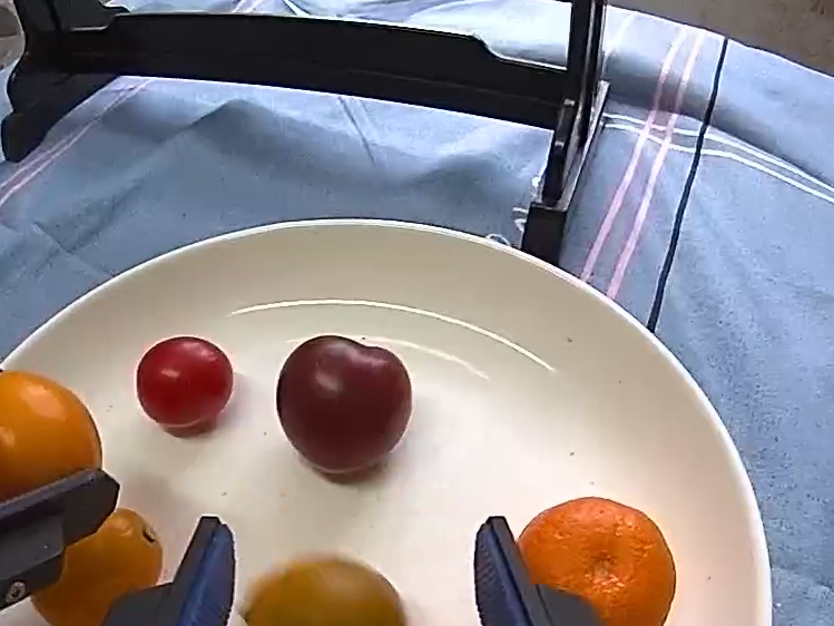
**how wide would u say the red fruit at pixel [342, 394] is**
4.1 centimeters.

**i need the depth for the red fruit at pixel [342, 394]**
19.8 centimeters.

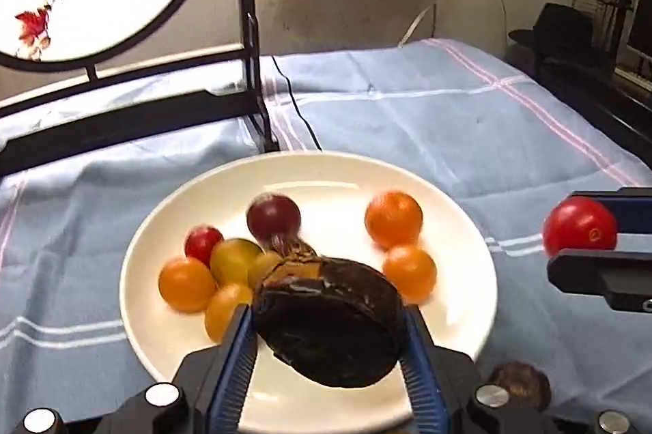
**how wide would u say the wrinkled dark-brown fruit at pixel [330, 316] is**
3.8 centimeters.

**i need the depth for the wrinkled dark-brown fruit at pixel [330, 316]**
9.6 centimeters.

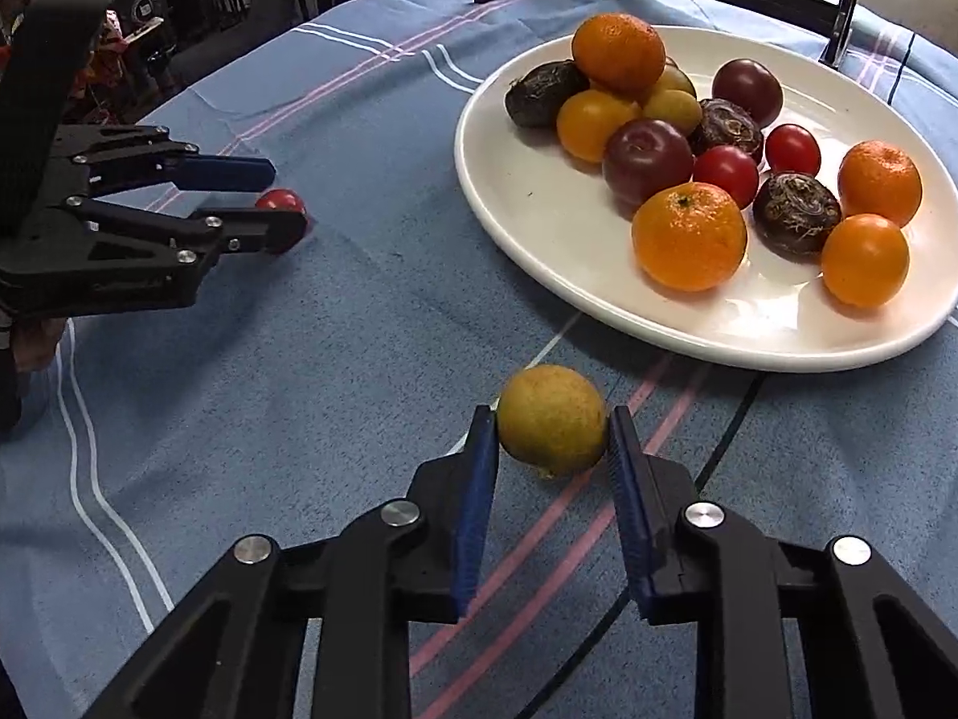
**how wide would u say the orange at pixel [691, 232] is**
4.2 centimeters.

**i need the depth for the dark purple round fruit at pixel [646, 153]**
19.2 centimeters.

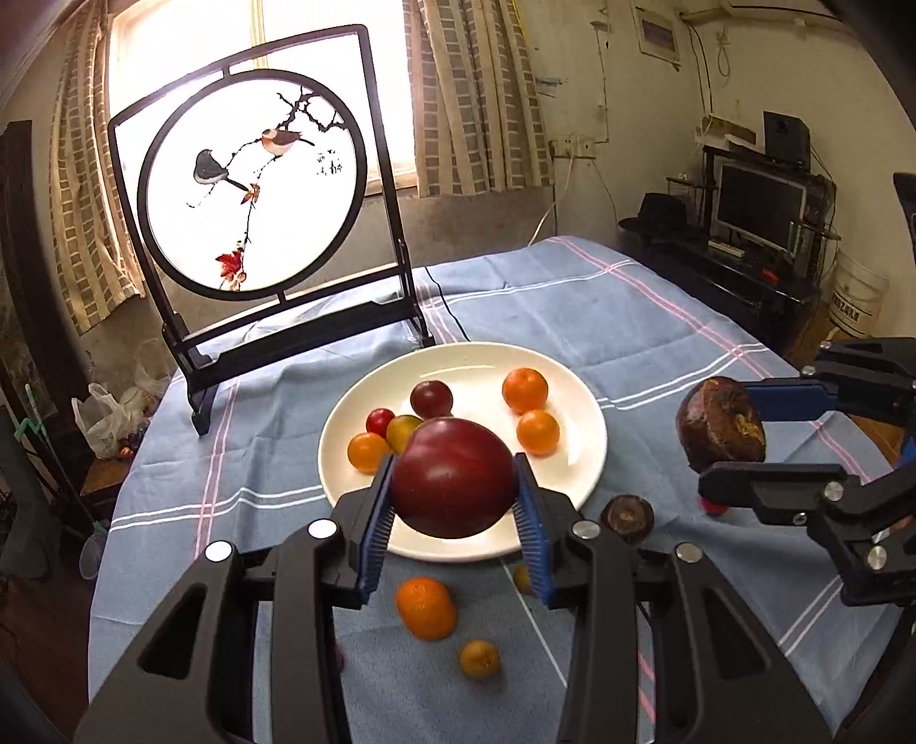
**i need the depth for the red fruit at pixel [453, 479]**
9.3 centimeters.

